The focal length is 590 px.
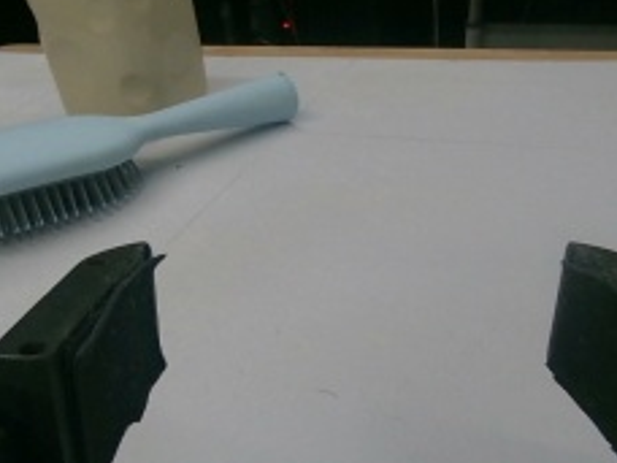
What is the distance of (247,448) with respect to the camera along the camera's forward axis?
17.3 centimetres

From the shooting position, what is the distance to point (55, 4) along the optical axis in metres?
0.348

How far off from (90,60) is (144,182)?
3.52 inches

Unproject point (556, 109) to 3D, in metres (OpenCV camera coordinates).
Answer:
(0.150, -0.073, 0.360)

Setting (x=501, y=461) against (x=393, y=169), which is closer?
(x=501, y=461)

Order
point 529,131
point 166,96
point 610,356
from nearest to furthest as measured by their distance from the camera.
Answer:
point 610,356 → point 529,131 → point 166,96

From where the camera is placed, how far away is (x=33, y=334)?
7.2cm

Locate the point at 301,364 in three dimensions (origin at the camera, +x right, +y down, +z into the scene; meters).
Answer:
(-0.002, 0.046, 0.201)

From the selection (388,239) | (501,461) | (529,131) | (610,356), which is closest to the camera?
(610,356)

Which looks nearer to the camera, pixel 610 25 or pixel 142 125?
pixel 142 125

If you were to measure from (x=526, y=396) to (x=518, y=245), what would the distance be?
0.273ft

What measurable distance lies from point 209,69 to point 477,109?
24.2 centimetres

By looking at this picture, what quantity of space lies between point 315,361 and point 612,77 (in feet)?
1.034

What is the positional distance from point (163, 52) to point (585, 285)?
333 millimetres

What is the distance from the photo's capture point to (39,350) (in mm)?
70

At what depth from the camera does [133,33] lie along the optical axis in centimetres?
35.2

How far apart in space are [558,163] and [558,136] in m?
0.034

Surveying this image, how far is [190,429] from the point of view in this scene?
181 mm

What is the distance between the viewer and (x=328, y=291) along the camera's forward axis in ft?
0.765

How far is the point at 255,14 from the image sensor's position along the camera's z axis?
2.032 meters

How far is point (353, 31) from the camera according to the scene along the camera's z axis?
1.855 metres

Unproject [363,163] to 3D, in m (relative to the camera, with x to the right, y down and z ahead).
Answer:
(0.031, -0.037, 0.326)

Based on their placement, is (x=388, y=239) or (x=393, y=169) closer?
(x=388, y=239)
